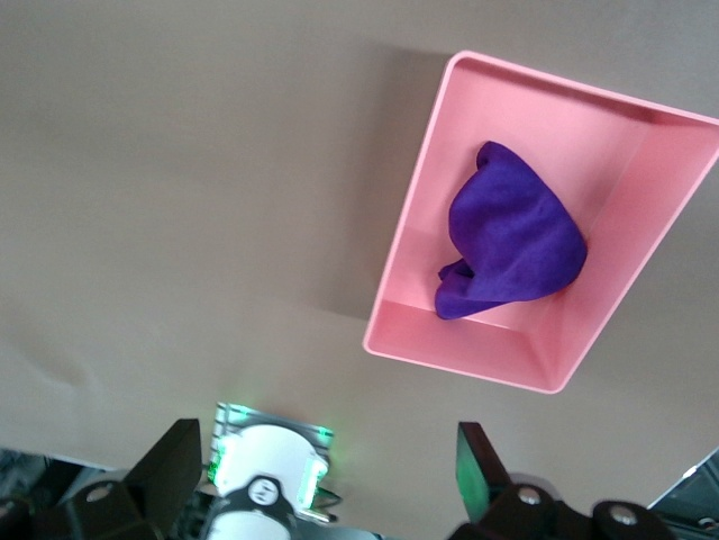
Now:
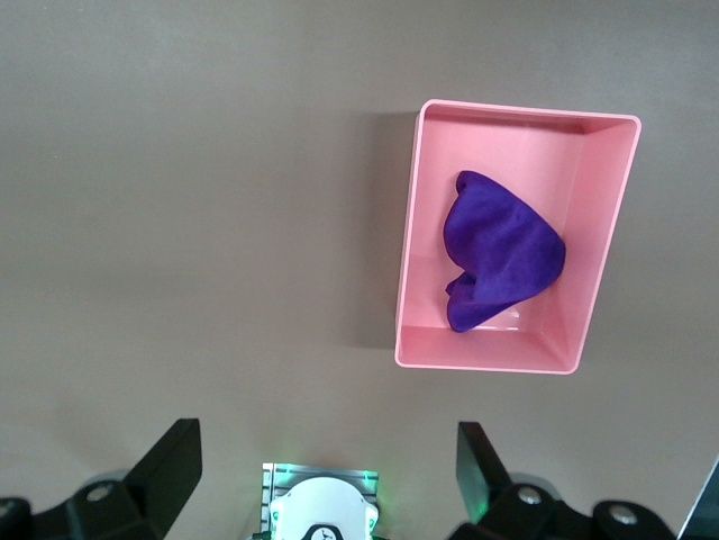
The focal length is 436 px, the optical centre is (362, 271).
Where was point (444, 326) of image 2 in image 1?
[429, 309]
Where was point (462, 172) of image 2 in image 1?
[487, 143]
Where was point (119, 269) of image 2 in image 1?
[72, 181]
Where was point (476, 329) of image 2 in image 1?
[464, 319]
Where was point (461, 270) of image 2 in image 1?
[460, 256]
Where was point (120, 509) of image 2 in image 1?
on the gripper
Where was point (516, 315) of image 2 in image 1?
[511, 313]
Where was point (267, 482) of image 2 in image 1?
[221, 418]
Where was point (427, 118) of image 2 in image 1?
[458, 69]
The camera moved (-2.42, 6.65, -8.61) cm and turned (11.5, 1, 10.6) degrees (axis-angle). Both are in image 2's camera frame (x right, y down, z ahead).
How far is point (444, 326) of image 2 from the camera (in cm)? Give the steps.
Same point in image 1: (429, 309)
Lens distortion: small
With the camera's turn undone = (429, 309) rotated by (-11.5, -1, -10.6) degrees = (438, 386)
Parallax in y = 386 - 326 = 60 px
Pixels from centre = 386 - 271 = 115 px
Depth = (focal length * move down - pixels from centre * move ahead) / parallax = (436 * 6.65 - 115 * (-8.61)) / 60 = (2899.4 - (-990.15)) / 60 = 3889.55 / 60 = 64.8 cm
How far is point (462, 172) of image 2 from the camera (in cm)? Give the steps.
Same point in image 1: (487, 143)
Lens distortion: small
With the camera's turn undone = (487, 143) rotated by (-11.5, -1, -10.6) degrees = (457, 215)
Parallax in y = 215 - 172 = 43 px
Pixels from centre = 215 - 271 = -56 px
Depth = (focal length * move down - pixels from centre * move ahead) / parallax = (436 * 6.65 - (-56) * (-8.61)) / 43 = (2899.4 - 482.16) / 43 = 2417.24 / 43 = 56.2 cm
